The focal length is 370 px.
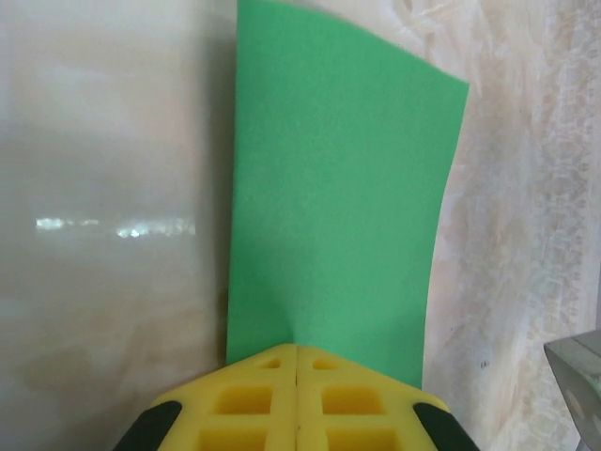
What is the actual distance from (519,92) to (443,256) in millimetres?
127

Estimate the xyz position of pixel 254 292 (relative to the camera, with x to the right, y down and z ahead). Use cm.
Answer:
(-0.9, 1.5, 8.5)

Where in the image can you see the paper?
[337,188]

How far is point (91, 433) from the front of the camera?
6.4 centimetres

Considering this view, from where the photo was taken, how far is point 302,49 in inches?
3.42

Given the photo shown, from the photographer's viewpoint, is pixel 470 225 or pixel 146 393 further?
pixel 470 225

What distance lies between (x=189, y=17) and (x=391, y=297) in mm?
100

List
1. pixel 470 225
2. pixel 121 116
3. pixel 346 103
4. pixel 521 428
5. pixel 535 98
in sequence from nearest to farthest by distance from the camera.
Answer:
pixel 121 116
pixel 346 103
pixel 470 225
pixel 535 98
pixel 521 428

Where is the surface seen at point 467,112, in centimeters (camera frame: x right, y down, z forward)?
(7.8, -5.2, 16.5)

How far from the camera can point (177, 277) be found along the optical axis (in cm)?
7.3

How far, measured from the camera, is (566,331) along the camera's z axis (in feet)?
1.197

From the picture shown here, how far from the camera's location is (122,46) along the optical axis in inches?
2.49

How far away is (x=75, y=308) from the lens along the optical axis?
0.061 m

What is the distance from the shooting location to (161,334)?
72 millimetres

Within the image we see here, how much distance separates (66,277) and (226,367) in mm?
36

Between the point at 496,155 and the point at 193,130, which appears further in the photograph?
the point at 496,155

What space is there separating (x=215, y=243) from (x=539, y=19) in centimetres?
26.6

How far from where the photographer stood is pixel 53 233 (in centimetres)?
5.8
